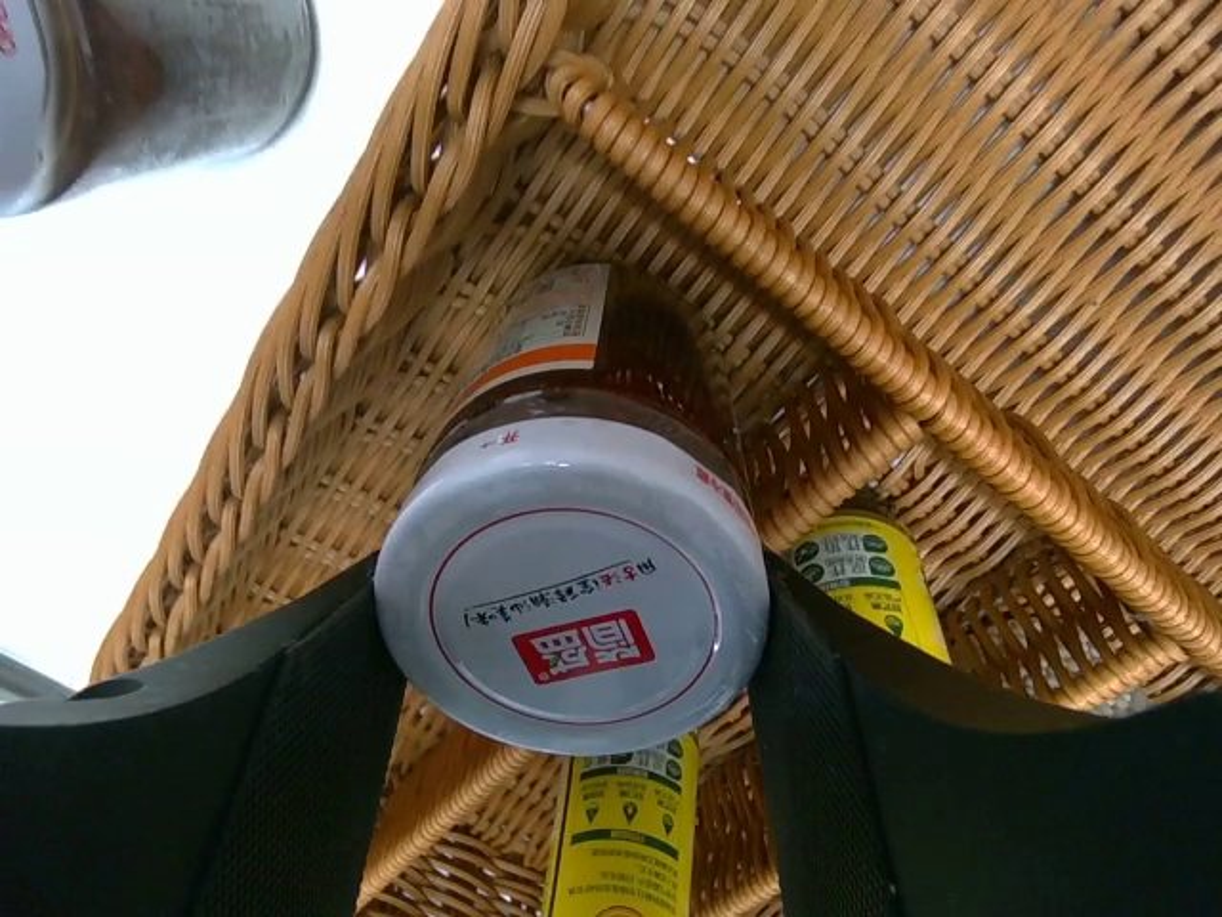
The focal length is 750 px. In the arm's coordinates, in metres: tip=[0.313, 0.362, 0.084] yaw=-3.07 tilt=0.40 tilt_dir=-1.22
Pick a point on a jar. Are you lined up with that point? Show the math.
Jar: at (569, 583)
Going straight down, the gripper lands at: (579, 553)
Offset right in the image ~ 0.004 m
Offset up in the image ~ 0.018 m, ignoring height (the point only appears below the landing spot because of the viewpoint)
Image right, in the arm's axes = (cos(yaw), sin(yaw)) = (cos(-3.07), sin(-3.07)) = (-0.997, -0.072)
Image up, in the arm's axes = (-sin(yaw), cos(yaw)) = (0.072, -0.997)
Move = offset right * image right + offset up * image up = 0.004 * (-0.997, -0.072) + 0.018 * (0.072, -0.997) = (-0.003, -0.018) m
New position = tip + move = (0.313, 0.362) + (-0.003, -0.018) = (0.310, 0.344) m
Distance to move = sqrt((-0.003)**2 + (-0.018)**2) = 0.018 m
Lined up (within 0.02 m)? 0.018 < 0.02, so yes
